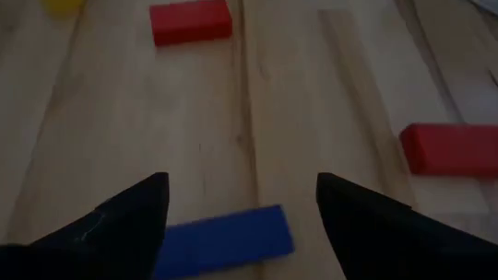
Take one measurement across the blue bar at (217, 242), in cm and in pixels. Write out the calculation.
Actual size: about 2.6 cm
Edge pixels: (211, 218), (224, 269)
Size in pixels = sqrt((224 - 211)^2 + (269 - 218)^2) = 53 px
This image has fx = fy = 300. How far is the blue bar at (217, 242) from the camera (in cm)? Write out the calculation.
Depth = focal length * actual size / size in pixels = 300 * 2.6 / 53 = 14.7 cm
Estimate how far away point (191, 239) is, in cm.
15.2
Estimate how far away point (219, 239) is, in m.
0.152
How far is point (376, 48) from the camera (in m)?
0.240
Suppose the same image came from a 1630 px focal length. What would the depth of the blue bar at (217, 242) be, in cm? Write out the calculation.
Depth = focal length * actual size / size in pixels = 1630 * 2.6 / 53 = 80.0 cm
